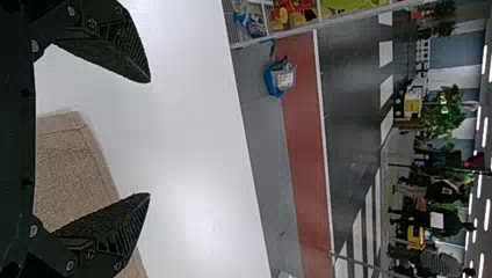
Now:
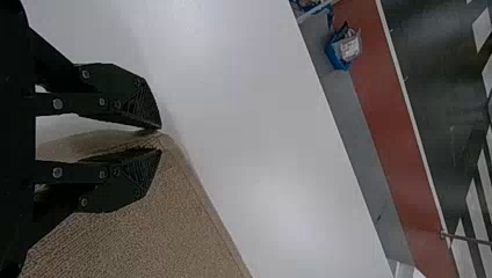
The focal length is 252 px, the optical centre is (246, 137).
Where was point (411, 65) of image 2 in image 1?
[331, 106]
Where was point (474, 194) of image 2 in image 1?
[359, 222]
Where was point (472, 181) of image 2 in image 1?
[360, 211]
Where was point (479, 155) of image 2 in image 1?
[368, 191]
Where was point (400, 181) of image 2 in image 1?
[305, 203]
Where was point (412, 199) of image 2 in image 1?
[312, 221]
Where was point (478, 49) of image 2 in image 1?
[381, 105]
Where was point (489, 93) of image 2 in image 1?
[383, 142]
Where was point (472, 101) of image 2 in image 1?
[371, 146]
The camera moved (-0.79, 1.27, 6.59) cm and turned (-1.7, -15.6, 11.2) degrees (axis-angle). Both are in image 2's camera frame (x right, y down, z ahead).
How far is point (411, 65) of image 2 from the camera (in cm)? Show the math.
Same point in image 1: (331, 106)
Lens distortion: small
Without the rotation = (331, 106) rotated by (1.7, 15.6, -11.2) degrees = (408, 68)
Parallax in x = 408 − 411 = -3 px, too small to triangulate
Depth by eye ≈ 273.2 cm
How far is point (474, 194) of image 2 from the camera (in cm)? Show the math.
Same point in image 1: (359, 222)
Lens distortion: small
Without the rotation = (359, 222) rotated by (1.7, 15.6, -11.2) degrees = (471, 194)
Parallax in x = 471 − 474 = -3 px, too small to triangulate
Depth by eye ≈ 375.8 cm
